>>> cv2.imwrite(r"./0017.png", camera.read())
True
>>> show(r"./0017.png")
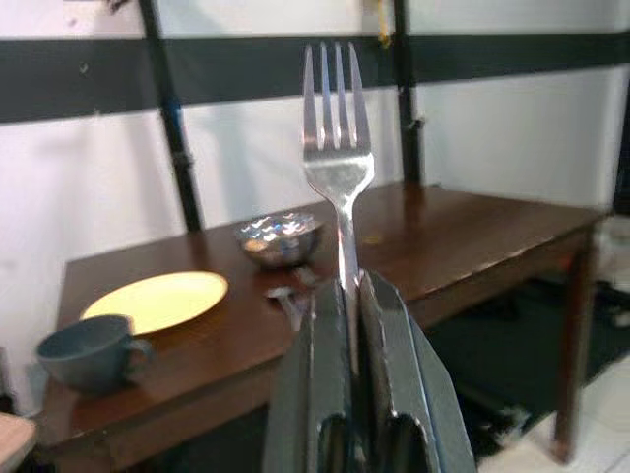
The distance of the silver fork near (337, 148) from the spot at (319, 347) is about 78 mm.
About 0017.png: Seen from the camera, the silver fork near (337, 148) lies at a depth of 135 mm.
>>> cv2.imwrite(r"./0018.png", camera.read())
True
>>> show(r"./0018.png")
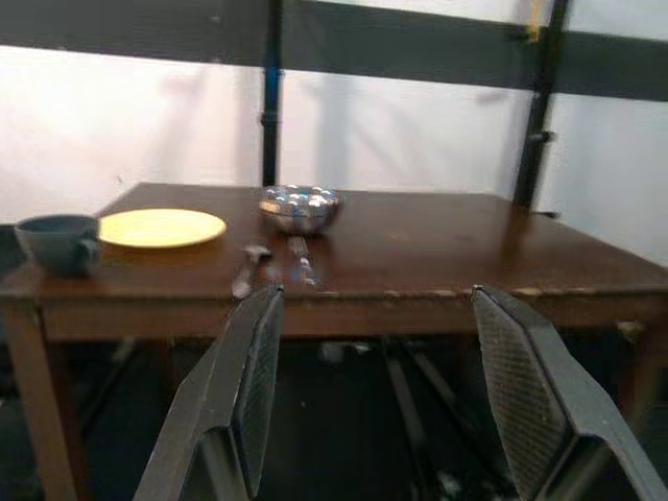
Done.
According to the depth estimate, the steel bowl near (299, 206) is 726 mm from the camera.
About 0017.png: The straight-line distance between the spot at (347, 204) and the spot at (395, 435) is 75 mm.
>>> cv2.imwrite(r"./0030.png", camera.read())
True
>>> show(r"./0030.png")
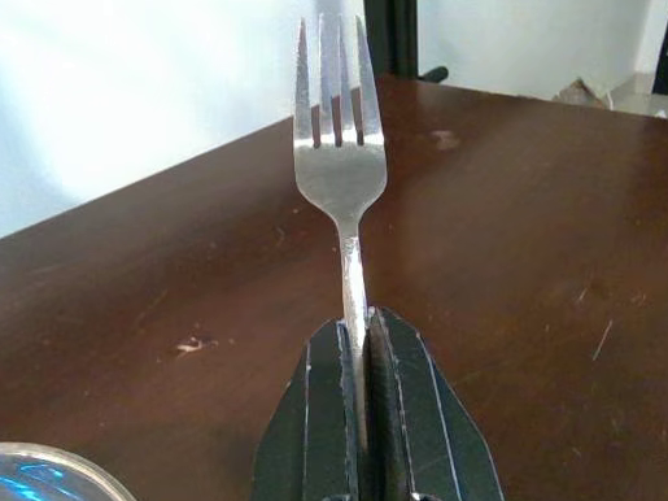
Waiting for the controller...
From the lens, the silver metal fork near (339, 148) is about 135 mm away.
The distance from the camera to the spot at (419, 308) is 327 mm.
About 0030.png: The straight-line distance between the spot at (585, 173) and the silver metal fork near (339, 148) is 380 mm.
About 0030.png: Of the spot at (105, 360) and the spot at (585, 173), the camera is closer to the spot at (105, 360).
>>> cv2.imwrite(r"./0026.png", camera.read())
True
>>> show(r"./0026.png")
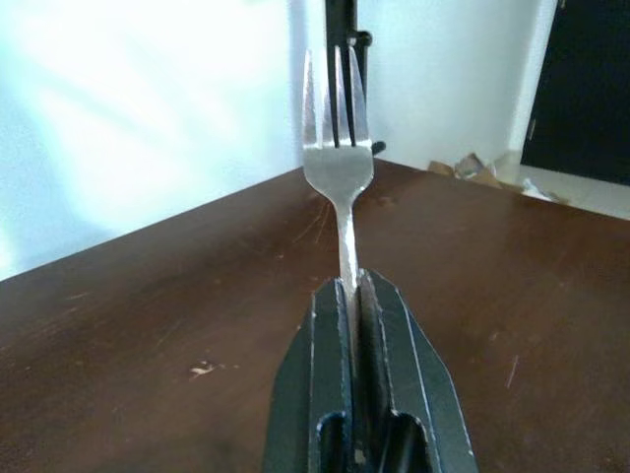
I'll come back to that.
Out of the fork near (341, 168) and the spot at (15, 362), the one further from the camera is the spot at (15, 362).
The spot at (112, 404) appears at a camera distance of 293 mm.
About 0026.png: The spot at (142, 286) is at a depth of 424 mm.
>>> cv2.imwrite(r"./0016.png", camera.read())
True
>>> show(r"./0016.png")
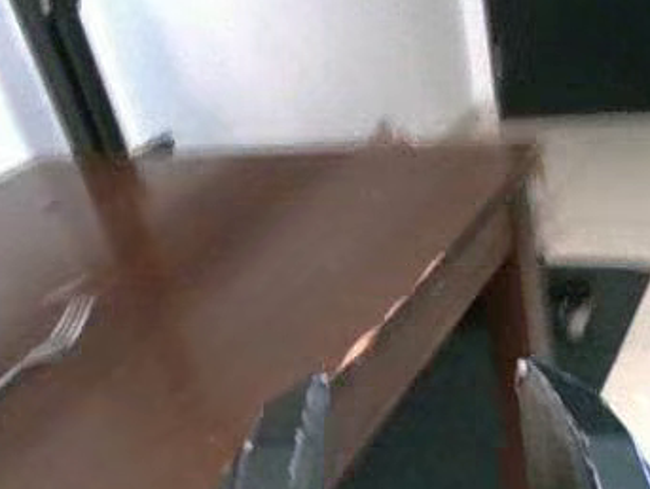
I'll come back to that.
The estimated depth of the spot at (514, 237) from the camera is 588 mm.
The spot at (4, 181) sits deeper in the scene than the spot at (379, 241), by 371 mm.
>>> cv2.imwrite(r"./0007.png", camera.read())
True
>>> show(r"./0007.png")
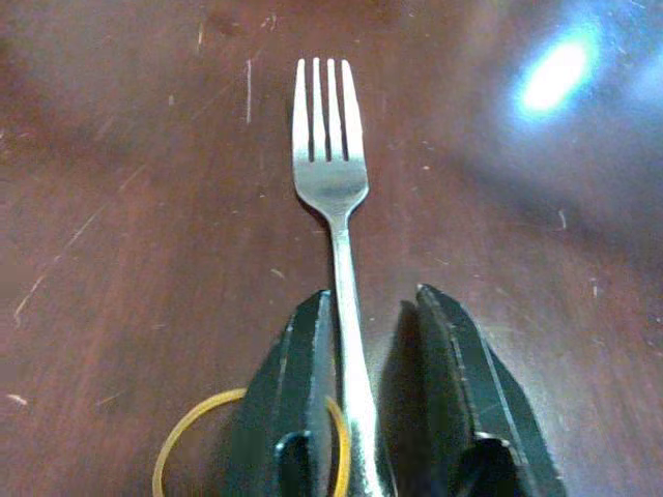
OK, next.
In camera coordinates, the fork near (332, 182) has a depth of 130 mm.
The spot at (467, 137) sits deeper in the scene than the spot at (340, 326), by 48 mm.
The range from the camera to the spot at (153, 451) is 95 mm.
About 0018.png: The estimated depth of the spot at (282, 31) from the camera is 978 mm.
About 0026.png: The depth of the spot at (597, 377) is 291 mm.
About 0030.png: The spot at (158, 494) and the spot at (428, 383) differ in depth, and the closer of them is the spot at (428, 383).
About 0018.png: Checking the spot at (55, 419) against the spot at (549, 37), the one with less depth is the spot at (55, 419).
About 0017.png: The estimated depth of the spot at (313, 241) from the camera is 652 mm.
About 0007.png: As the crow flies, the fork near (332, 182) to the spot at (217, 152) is 43 mm.
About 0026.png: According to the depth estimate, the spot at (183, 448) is 258 mm from the camera.
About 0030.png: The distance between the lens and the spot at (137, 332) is 342 mm.
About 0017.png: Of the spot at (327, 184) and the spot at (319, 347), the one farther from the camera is the spot at (327, 184).
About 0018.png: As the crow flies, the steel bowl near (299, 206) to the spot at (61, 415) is 442 mm.
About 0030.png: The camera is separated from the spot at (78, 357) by 330 mm.
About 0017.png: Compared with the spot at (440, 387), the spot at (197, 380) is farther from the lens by 350 mm.
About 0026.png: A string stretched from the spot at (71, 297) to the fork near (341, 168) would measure 394 mm.
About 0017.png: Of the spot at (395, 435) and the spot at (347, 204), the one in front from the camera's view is the spot at (395, 435).
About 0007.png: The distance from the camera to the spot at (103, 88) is 158 mm.
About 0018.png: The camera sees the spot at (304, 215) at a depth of 694 mm.
